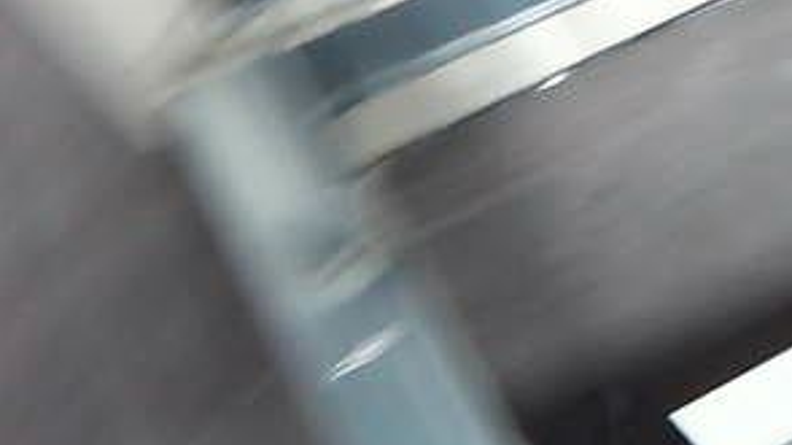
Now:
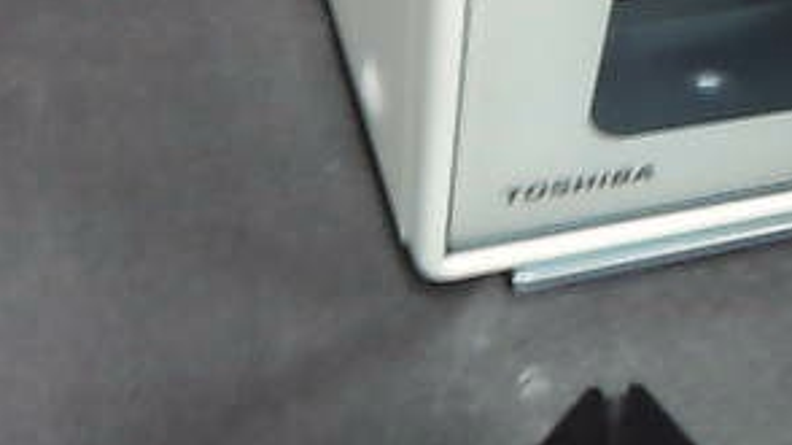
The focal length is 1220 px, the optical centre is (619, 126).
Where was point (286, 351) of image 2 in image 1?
[51, 224]
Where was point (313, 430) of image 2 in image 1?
[95, 300]
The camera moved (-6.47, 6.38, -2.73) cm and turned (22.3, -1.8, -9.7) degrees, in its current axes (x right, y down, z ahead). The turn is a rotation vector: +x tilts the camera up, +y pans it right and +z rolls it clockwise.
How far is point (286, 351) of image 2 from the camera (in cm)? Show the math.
In image 1: (51, 224)
Lens distortion: small
Corrected for the turn = (51, 224) rotated by (-22.3, 1.8, 9.7) degrees = (-7, 627)
Disparity in x = -7 − 286 = -293 px
Pixels from centre = -7 − 619 = -626 px
Depth = (focal length × move right − pixels from centre × move ahead) / disparity = (1220 × (-6.47) − (-626) × (-2.73)) / (-293) = (-7893.4 − 1708.98) / (-293) = -9602.38 / (-293) = 32.8 cm
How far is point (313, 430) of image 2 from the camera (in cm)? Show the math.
In image 1: (95, 300)
Lens distortion: small
Corrected for the turn = (95, 300) rotated by (-22.3, 1.8, 9.7) degrees = (9, 726)
Disparity in x = 9 − 313 = -304 px
Pixels from centre = 9 − 619 = -610 px
Depth = (focal length × move right − pixels from centre × move ahead) / disparity = (1220 × (-6.47) − (-610) × (-2.73)) / (-304) = (-7893.4 − 1665.3) / (-304) = -9558.7 / (-304) = 31.4 cm
